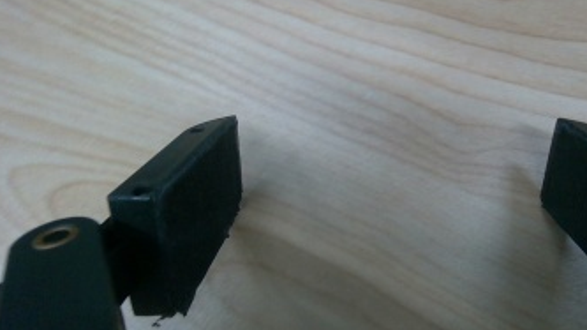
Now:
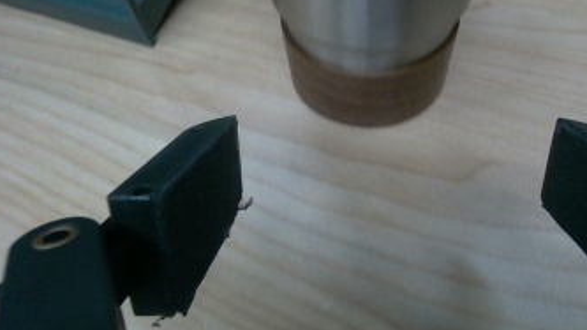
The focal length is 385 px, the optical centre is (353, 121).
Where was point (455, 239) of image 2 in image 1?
[499, 47]
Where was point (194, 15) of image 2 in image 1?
out of view
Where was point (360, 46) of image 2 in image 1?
out of view
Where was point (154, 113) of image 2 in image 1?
out of view
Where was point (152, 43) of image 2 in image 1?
out of view
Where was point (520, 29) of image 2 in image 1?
out of view
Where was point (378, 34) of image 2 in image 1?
out of view
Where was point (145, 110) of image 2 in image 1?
out of view
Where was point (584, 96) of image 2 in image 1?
out of view
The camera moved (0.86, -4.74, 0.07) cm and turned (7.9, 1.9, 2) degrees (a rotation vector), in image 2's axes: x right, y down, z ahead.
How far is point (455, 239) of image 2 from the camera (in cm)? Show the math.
Match in image 1: (499, 47)
Lens distortion: small
With the camera's turn undone = (499, 47) rotated by (-7.9, -1.9, -2) degrees = (481, 97)
Parallax in y = 97 - 239 = -142 px
Pixels from centre = 97 - 121 = -24 px
Depth = (focal length × move down - pixels from centre × move ahead) / parallax = (385 × (-4.74) - (-24) × 0.07) / (-142) = (-1824.9 - (-1.68)) / (-142) = -1823.22 / (-142) = 12.8 cm
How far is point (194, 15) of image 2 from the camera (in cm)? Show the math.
Match in image 1: out of view, so can't triangulate
Depth by eye ≈ 19.8 cm
